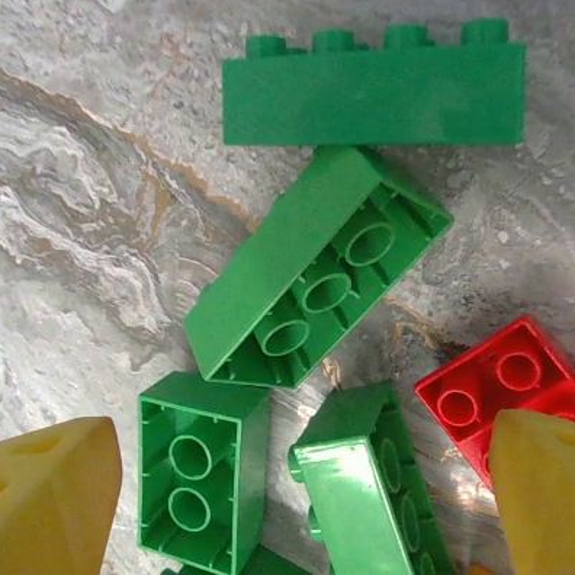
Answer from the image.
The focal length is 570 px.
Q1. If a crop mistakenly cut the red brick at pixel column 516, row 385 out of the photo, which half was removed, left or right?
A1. Right

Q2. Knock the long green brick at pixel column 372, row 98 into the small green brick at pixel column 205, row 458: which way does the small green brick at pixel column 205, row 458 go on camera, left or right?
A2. Left

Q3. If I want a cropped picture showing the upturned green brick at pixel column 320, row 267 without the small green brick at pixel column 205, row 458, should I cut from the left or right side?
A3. Left

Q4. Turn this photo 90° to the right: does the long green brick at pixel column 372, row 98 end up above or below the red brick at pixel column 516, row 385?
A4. Above

